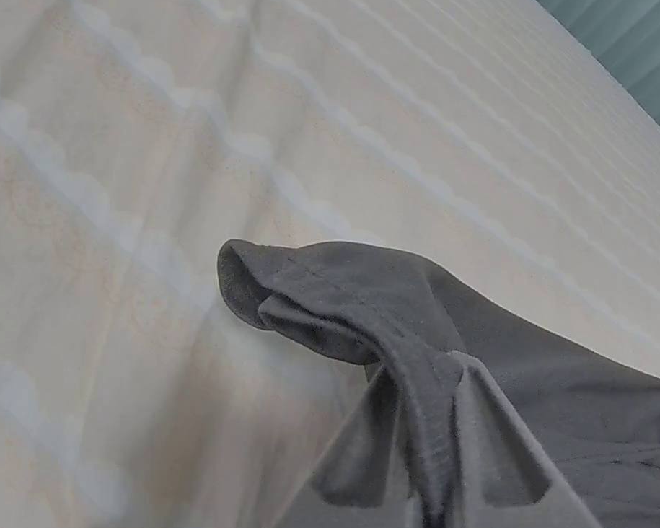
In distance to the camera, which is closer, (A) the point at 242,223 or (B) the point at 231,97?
(A) the point at 242,223

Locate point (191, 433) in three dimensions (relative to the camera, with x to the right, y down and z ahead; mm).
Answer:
(-52, 63, 138)

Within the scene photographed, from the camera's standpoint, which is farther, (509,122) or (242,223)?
(509,122)

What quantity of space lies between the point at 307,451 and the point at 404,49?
0.329 metres

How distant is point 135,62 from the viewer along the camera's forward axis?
0.599ft

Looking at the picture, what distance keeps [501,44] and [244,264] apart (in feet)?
1.755

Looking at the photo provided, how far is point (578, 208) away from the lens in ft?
1.100

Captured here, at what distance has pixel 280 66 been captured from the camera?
23.0 centimetres

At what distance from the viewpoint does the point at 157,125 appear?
0.178 meters

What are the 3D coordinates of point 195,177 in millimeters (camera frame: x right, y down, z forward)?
(-65, -39, 177)

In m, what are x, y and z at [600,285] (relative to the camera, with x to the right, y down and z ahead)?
(0.246, 0.032, 0.295)

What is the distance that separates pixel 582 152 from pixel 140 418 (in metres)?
0.532

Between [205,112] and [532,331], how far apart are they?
22.2 centimetres

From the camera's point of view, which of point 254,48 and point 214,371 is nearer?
point 214,371

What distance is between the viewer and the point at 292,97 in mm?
225

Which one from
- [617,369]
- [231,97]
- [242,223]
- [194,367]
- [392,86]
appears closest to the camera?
[194,367]

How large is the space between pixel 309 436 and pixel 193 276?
80 mm

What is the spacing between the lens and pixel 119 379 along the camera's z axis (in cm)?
13.5

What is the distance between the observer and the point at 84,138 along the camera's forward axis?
159 millimetres

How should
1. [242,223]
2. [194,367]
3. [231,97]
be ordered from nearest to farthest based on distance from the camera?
[194,367], [242,223], [231,97]

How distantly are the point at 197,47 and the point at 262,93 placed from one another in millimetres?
50

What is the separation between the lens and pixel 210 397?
0.147 metres

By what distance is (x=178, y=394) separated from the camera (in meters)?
0.142
